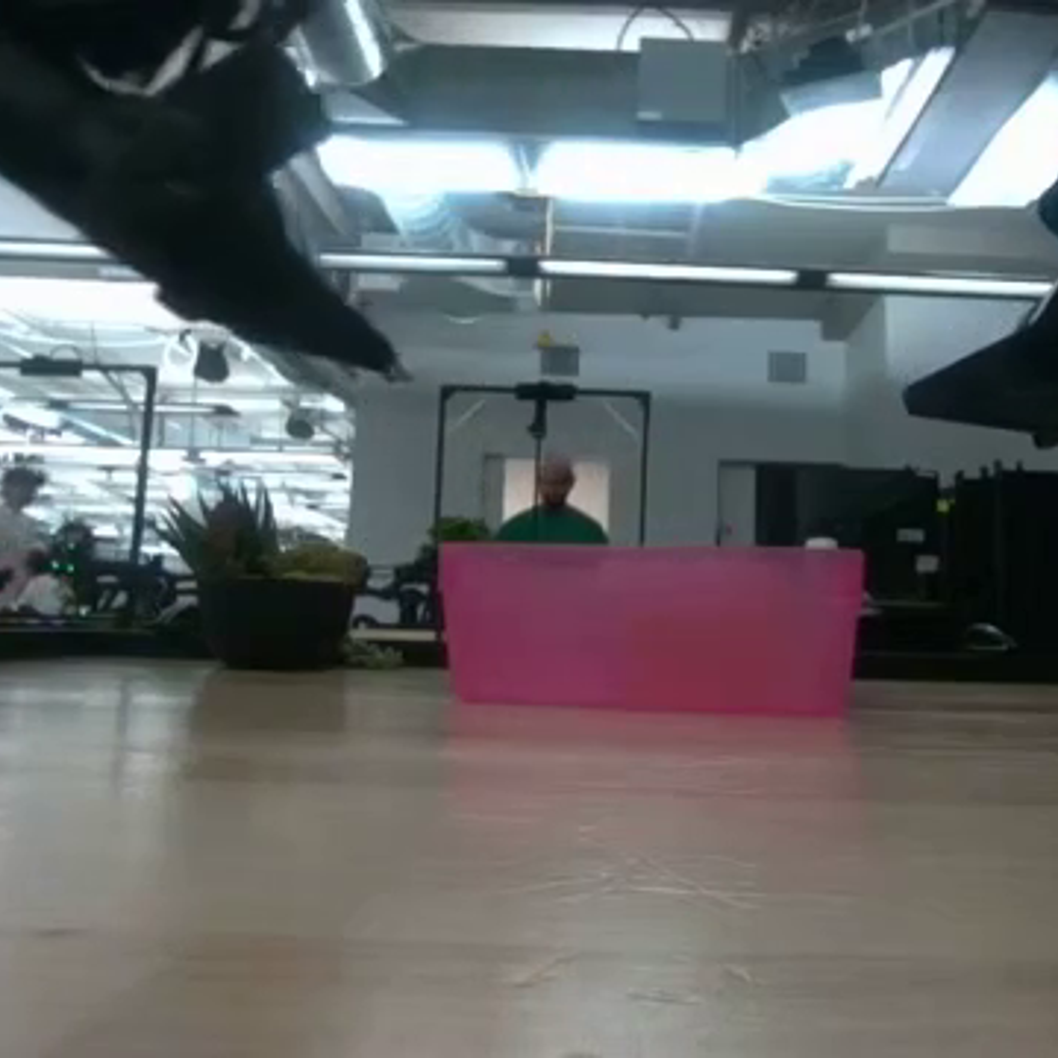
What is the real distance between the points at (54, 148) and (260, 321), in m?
0.10
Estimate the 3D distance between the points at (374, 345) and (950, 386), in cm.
24.5
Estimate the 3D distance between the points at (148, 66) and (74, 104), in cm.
4.6
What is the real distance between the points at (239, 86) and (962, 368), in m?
0.32
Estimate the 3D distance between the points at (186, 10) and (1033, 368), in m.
0.39
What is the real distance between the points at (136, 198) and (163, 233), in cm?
4.3
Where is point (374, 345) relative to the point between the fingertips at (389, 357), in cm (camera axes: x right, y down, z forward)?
-0.4, -0.3, -0.9
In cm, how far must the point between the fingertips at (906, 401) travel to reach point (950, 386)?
2.0
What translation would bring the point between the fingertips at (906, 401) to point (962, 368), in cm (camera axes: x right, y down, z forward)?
1.9, -1.2, -1.4
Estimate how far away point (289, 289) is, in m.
0.40
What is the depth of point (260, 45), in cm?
39.2
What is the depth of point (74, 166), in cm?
38.3
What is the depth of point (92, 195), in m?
0.32
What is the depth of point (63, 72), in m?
0.39
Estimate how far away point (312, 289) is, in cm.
40.2
